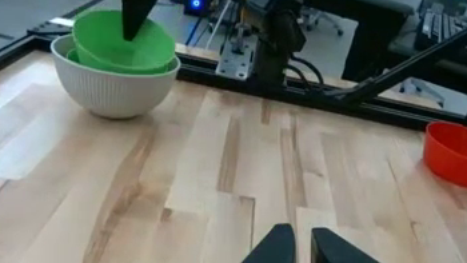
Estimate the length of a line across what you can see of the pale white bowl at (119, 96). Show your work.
True span: about 12.3 cm
Edges: (57, 70), (166, 92)
Apparent span = sqrt((166 - 57)^2 + (92 - 70)^2) = 111 px
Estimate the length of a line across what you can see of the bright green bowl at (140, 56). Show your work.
True span: about 12.0 cm
Edges: (74, 36), (174, 49)
Apparent span = sqrt((174 - 74)^2 + (49 - 36)^2) = 101 px
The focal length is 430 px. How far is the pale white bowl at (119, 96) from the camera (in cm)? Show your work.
Distance = focal length * true span / apparent span = 430 * 12.3 / 111 = 47.6 cm
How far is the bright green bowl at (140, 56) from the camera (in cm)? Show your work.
Distance = focal length * true span / apparent span = 430 * 12.0 / 101 = 51.1 cm
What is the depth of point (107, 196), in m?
0.407
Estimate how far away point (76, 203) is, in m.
0.390
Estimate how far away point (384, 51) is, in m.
0.984
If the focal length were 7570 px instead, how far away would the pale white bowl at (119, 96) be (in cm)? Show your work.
Distance = focal length * true span / apparent span = 7570 * 12.3 / 111 = 838.8 cm
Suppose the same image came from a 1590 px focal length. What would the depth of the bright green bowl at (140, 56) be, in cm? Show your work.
Distance = focal length * true span / apparent span = 1590 * 12.0 / 101 = 188.9 cm
